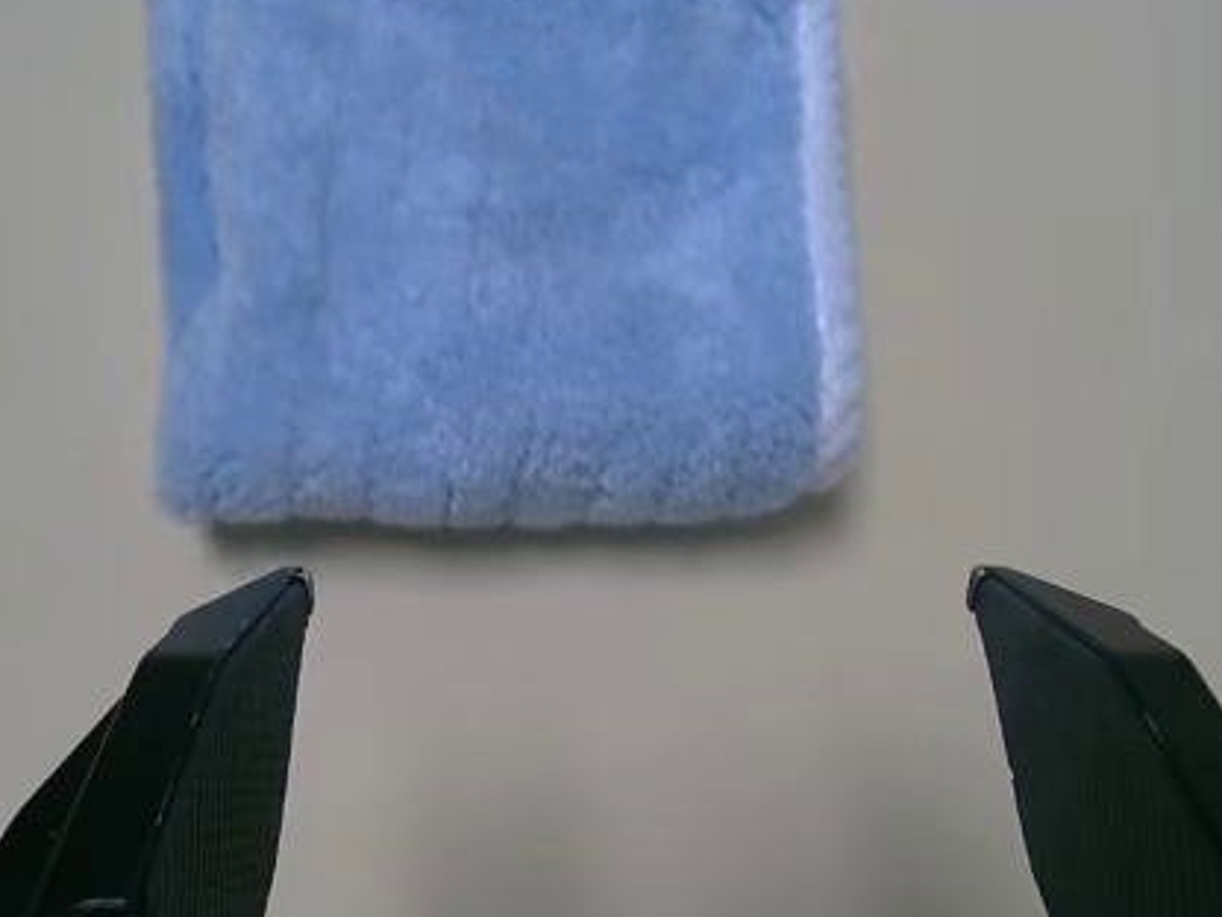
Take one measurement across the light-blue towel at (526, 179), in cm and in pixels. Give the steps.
True span ≈ 12.9 cm
Endpoints: (160, 185), (844, 175)
Span in the image = √((844 - 160)² + (185 - 175)²) = 684 px
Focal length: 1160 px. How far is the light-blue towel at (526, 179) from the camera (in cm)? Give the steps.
Distance from the camera = focal length · true span / span in the image = 1160 · 12.9 / 684 = 21.9 cm
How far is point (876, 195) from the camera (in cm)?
22.5
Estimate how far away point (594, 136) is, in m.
0.218
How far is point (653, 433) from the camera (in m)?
0.203
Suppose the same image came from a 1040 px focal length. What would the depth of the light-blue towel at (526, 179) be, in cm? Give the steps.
Distance from the camera = focal length · true span / span in the image = 1040 · 12.9 / 684 = 19.6 cm
